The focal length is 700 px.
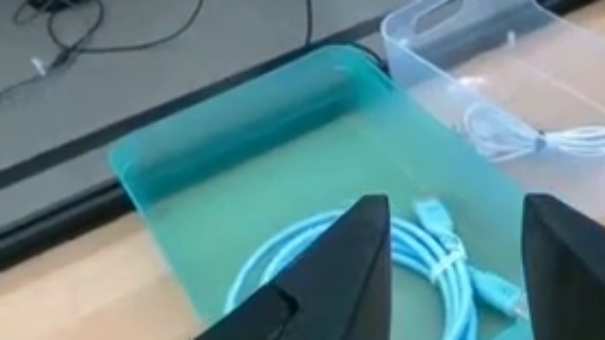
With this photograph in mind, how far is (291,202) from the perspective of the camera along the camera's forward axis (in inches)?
19.83

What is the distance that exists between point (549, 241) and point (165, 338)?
37.8 cm

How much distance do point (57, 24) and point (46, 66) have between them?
9.75 inches

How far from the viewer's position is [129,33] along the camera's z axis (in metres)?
2.44

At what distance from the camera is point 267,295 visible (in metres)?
0.07

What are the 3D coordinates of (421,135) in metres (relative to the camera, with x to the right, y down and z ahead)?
(0.084, -0.024, 0.483)

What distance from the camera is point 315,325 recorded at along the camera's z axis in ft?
0.22

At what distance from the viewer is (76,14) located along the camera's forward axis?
8.443ft

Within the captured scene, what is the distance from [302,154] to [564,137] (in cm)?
19.4

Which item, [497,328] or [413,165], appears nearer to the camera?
[497,328]

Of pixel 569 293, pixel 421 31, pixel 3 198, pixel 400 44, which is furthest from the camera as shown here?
pixel 3 198

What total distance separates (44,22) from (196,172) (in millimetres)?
2253

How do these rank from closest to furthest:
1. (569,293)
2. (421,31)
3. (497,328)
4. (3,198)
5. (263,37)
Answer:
(569,293) → (497,328) → (421,31) → (3,198) → (263,37)

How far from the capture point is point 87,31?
2.48 m

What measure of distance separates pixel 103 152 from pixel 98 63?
1.479 ft

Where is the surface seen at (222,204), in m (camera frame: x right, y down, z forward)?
(-0.055, 0.023, 0.510)

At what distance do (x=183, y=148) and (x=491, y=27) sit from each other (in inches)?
10.77

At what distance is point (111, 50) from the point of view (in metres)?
2.37

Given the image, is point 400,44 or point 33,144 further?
point 33,144

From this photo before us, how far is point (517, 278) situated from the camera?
0.43 metres

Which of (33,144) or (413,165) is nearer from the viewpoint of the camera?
(413,165)

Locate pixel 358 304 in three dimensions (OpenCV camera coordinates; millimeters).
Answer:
(6, 14, 73)

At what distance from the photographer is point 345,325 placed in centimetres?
6.8
